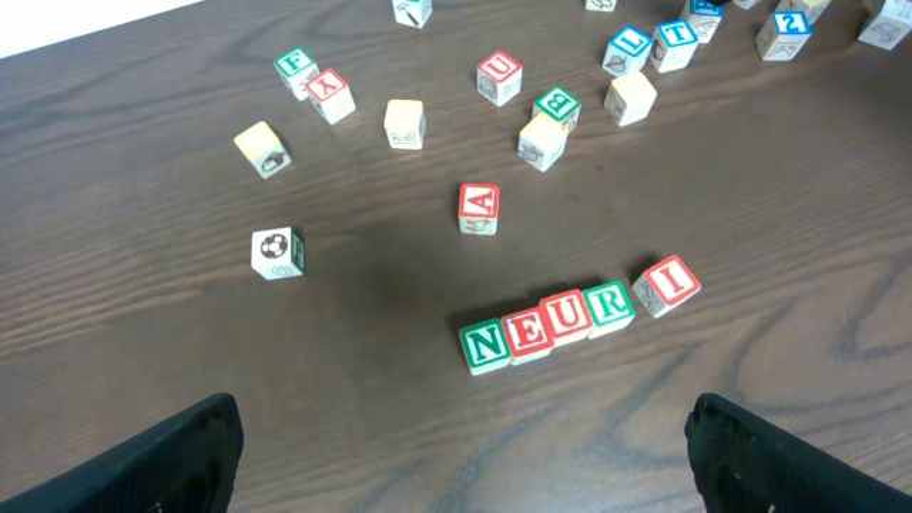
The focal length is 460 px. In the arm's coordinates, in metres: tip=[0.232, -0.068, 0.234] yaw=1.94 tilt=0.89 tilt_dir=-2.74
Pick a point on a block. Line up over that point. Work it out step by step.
Block: at (666, 285)
Going straight down, the gripper lands at: (469, 454)
Gap right in the picture ≈ 0.139 m
Gap up in the picture ≈ 0.109 m
Picture right, in the arm's axes = (cos(yaw), sin(yaw)) = (cos(1.94), sin(1.94)) = (-0.361, 0.933)
Picture up, in the arm's axes = (-sin(yaw), cos(yaw)) = (-0.933, -0.361)
Move = gap right * picture right + gap up * picture up = 0.139 * (-0.361, 0.933) + 0.109 * (-0.933, -0.361) = (-0.152, 0.090) m
New position = tip + move = (0.232, -0.068) + (-0.152, 0.090) = (0.080, 0.022) m
Distance to move = sqrt((-0.152)^2 + 0.090^2) = 0.177 m
Already lined up (within 0.02 m)? 0.177 >= 0.02, so no
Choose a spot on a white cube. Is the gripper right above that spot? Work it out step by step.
White cube: at (624, 59)
Going straight down, the gripper lands at: (469, 454)
Gap right in the picture ≈ 0.140 m
Gap up in the picture ≈ 0.330 m
Picture right, in the arm's axes = (cos(yaw), sin(yaw)) = (cos(1.94), sin(1.94)) = (-0.361, 0.933)
Picture up, in the arm's axes = (-sin(yaw), cos(yaw)) = (-0.933, -0.361)
Move = gap right * picture right + gap up * picture up = 0.140 * (-0.361, 0.933) + 0.330 * (-0.933, -0.361) = (-0.358, 0.011) m
New position = tip + move = (0.232, -0.068) + (-0.358, 0.011) = (-0.126, -0.057) m
Distance to move = sqrt((-0.358)^2 + 0.011^2) = 0.358 m
Lined up (within 0.02 m)? 0.358 >= 0.02, so no
